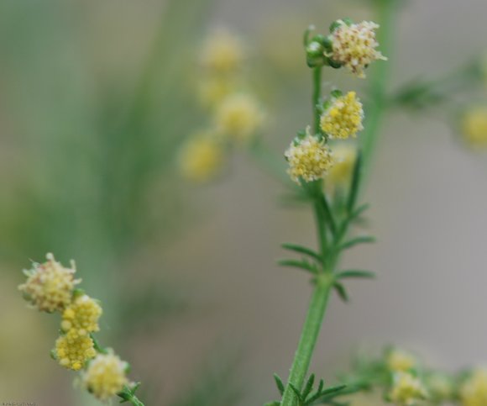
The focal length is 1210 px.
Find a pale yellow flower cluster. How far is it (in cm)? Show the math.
Pixel: (222, 109)
Opposite edges: (208, 180), (233, 35)
Size in pixels = sqrt((233 - 208)^2 + (180 - 35)^2) = 147 px
Real size ≈ 1.1 cm
Depth = focal length * real size / size in pixels = 1210 * 1.1 / 147 = 9.1 cm
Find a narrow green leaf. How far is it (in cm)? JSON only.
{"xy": [354, 183], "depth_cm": 7.4}
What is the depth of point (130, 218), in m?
0.113
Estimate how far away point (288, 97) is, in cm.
12.0
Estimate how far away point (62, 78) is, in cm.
12.1
